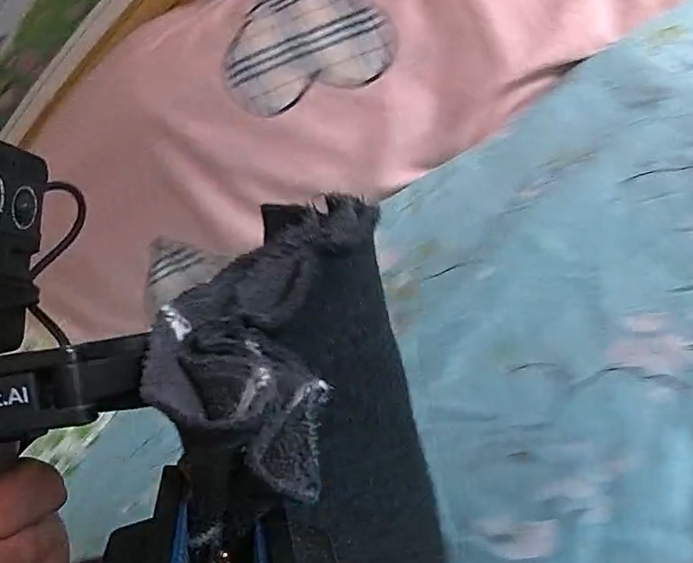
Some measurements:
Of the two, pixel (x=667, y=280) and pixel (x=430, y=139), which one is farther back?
pixel (x=430, y=139)
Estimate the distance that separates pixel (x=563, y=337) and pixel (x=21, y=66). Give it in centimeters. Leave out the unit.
107.1
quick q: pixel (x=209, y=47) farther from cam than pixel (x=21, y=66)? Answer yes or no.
no
